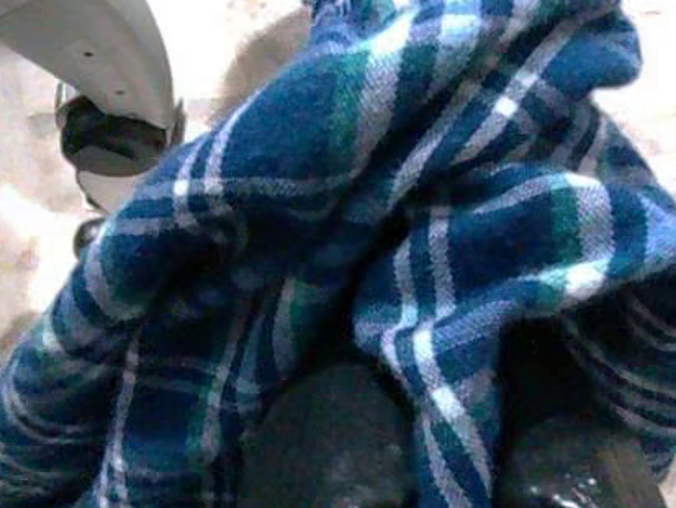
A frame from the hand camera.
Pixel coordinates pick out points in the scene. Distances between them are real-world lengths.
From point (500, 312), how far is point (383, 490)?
The distance is about 1.9cm.
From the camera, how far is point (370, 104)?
The depth is 6.3cm.
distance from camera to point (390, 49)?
Point (390, 49) sits about 6.3cm away.
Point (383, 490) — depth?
I'd say 5.4cm.
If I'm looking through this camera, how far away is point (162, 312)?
Roughly 7.9cm from the viewpoint.
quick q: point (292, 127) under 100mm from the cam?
yes
